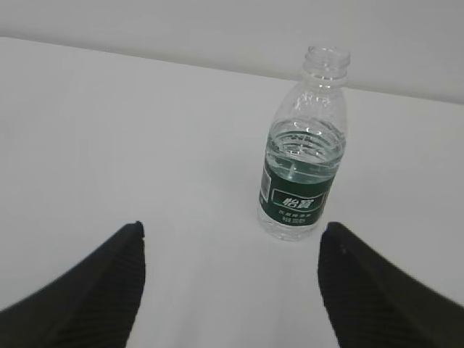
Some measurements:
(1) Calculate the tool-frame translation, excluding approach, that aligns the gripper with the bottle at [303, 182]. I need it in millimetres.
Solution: You'd move 59 millimeters to the right and 55 millimeters down.
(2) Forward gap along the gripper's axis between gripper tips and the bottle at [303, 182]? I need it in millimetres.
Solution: 141 millimeters from the fingertips.
